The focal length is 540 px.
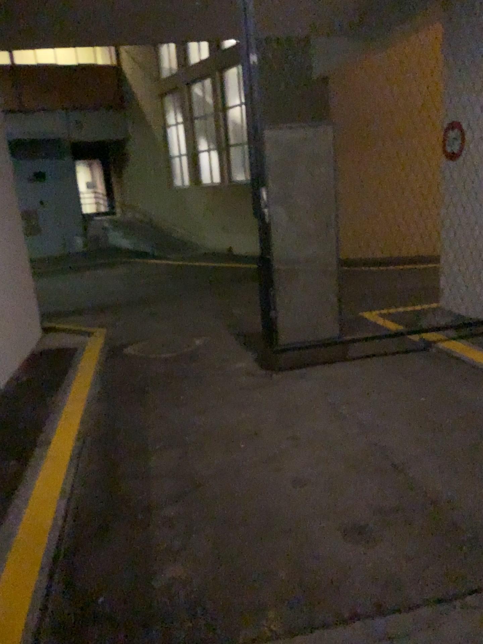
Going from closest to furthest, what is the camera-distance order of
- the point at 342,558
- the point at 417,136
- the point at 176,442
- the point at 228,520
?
1. the point at 342,558
2. the point at 228,520
3. the point at 176,442
4. the point at 417,136

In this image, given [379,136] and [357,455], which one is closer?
[357,455]

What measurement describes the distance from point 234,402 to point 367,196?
2089 millimetres

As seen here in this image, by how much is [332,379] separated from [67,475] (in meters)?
2.17

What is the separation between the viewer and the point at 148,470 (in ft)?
10.2

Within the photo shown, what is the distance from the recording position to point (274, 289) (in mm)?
4520

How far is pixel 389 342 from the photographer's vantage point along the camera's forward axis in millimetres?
4957

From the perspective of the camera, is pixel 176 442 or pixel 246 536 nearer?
pixel 246 536

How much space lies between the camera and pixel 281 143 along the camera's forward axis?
4.26 m

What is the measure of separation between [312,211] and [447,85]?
1526 mm

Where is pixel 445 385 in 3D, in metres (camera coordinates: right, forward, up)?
(1.50, 3.94, -0.51)

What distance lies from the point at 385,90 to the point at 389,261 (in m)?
1.41

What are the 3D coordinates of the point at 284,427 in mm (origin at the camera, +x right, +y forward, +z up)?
(289, 3533, -742)

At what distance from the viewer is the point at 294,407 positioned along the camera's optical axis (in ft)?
12.6

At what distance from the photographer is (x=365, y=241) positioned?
4.68 metres

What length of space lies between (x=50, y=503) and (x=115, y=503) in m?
0.33

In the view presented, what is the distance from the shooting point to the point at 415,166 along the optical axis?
14.7ft

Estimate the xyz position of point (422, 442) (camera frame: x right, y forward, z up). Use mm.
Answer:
(1064, 3133, -746)

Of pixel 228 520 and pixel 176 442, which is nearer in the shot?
pixel 228 520

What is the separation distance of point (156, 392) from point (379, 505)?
225cm

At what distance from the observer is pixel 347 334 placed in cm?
478

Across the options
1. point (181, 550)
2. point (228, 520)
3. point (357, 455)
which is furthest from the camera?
point (357, 455)

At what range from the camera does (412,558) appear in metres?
2.18
